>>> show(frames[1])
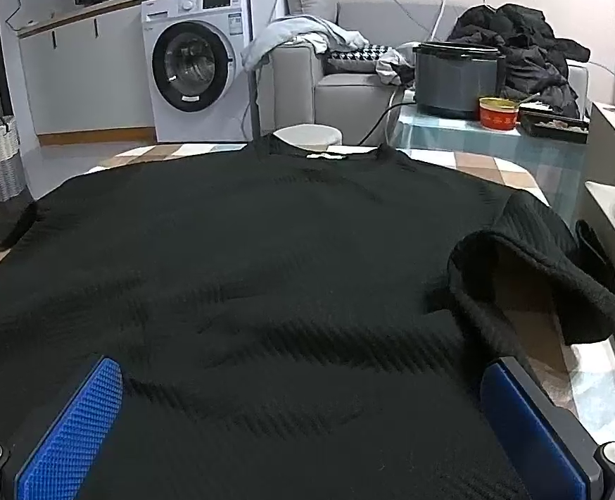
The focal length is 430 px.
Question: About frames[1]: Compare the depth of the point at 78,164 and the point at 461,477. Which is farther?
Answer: The point at 78,164

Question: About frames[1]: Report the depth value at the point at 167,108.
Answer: 2.52 m

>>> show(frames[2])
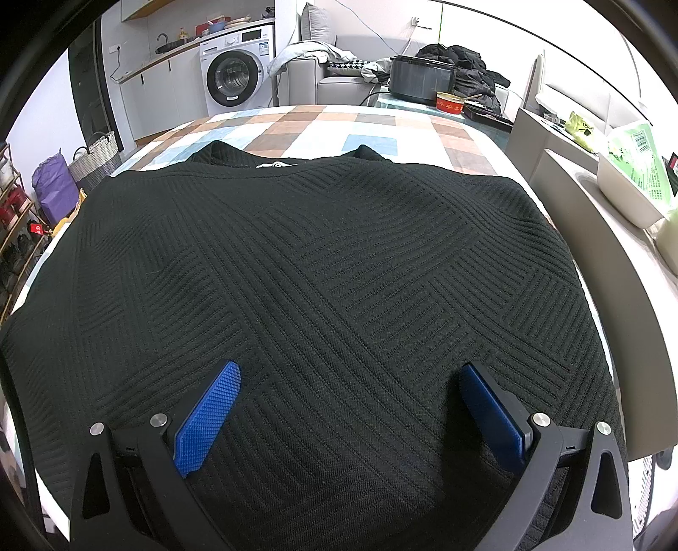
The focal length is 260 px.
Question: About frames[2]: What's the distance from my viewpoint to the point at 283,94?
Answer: 1.60 m

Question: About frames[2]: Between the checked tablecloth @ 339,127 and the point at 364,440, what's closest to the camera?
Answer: The point at 364,440

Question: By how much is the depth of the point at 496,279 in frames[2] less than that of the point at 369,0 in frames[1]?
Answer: 2.22 m

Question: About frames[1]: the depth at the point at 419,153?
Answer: 0.68 m

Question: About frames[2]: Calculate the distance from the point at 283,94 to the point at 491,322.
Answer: 2.27 m

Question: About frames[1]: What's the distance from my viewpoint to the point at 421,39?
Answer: 2.28 m

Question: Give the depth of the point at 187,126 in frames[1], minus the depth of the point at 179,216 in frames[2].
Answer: 2.38 m

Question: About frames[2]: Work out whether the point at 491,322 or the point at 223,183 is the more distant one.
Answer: The point at 223,183

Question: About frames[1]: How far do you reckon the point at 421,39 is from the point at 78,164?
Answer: 2.31 m

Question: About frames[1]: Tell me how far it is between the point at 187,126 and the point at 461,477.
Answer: 2.65 m

